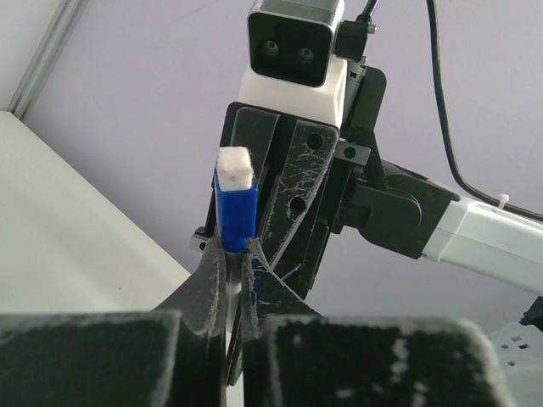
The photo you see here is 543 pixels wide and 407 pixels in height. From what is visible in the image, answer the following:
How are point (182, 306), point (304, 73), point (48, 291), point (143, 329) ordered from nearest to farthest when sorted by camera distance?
point (143, 329)
point (182, 306)
point (304, 73)
point (48, 291)

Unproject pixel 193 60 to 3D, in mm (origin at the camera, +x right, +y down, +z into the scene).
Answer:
(-146, -266, 667)

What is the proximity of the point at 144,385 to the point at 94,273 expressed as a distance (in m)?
0.533

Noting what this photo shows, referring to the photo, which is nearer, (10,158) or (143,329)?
(143,329)

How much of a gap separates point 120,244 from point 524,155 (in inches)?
25.85

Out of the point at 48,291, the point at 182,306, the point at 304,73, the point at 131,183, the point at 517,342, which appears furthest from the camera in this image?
the point at 131,183

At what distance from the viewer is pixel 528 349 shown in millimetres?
342

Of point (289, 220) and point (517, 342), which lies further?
point (517, 342)

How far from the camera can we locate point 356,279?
0.673 meters

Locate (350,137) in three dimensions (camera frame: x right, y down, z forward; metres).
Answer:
(0.055, -0.047, 0.264)

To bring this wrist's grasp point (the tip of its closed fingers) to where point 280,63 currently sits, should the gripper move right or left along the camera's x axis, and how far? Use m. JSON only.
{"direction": "right", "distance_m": 0.019}

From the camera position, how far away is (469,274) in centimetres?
63.9

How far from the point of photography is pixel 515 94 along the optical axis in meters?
0.580

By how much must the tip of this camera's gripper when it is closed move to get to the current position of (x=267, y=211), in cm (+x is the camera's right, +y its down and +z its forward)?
(1.2, -1.4, 3.1)

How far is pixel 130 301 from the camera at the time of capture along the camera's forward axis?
0.501 meters

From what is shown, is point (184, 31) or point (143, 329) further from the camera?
point (184, 31)

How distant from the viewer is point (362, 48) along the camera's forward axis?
0.597ft

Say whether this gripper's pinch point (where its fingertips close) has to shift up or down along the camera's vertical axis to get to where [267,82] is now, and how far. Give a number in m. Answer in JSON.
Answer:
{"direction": "up", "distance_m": 0.082}

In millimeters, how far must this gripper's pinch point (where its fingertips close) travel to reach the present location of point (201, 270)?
41

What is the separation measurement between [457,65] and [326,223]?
0.510 m

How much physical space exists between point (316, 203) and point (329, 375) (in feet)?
0.542

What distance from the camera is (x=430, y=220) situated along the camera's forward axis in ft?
0.917

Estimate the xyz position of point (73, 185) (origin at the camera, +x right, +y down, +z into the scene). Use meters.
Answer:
(-0.367, -0.034, 0.642)

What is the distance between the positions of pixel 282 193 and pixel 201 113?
0.547 meters

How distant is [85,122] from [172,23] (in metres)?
0.269

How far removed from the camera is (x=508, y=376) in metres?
0.331

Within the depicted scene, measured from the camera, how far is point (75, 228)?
1.788ft
